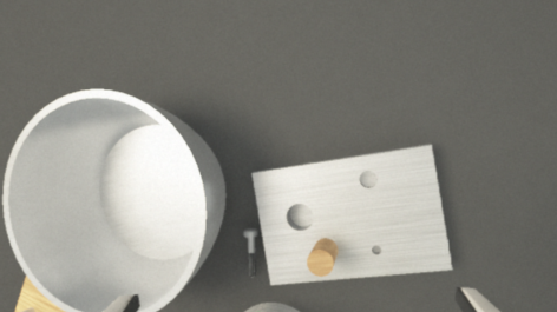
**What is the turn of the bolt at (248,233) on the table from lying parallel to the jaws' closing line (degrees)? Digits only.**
88

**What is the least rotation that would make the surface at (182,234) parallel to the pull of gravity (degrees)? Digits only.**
90

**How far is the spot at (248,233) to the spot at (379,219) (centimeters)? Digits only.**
10.4

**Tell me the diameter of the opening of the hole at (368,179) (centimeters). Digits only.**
1.3

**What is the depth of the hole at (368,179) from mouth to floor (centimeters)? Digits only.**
0.7

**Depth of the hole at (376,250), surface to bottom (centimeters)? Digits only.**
0.6

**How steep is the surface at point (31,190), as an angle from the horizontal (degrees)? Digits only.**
81

